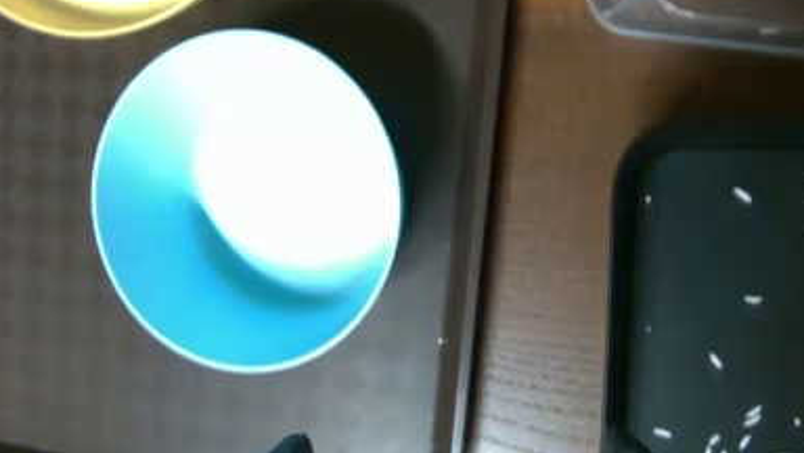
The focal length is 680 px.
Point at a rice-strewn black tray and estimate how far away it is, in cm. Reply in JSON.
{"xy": [708, 248], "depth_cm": 24.8}
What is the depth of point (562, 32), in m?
0.26
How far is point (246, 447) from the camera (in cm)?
29.9
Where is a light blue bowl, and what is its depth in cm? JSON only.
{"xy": [248, 200], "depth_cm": 28.6}
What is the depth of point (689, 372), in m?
0.25
